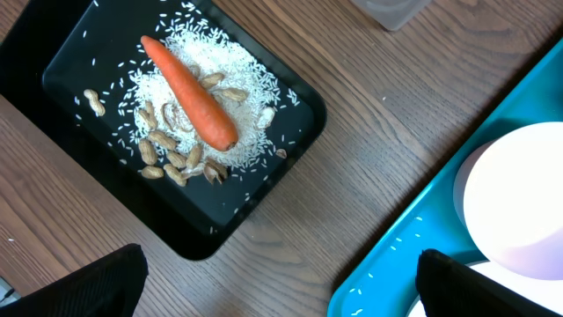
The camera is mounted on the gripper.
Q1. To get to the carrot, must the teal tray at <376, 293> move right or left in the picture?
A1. Left

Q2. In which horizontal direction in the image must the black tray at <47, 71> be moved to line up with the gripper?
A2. Right

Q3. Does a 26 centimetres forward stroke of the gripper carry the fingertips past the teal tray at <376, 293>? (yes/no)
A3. Yes

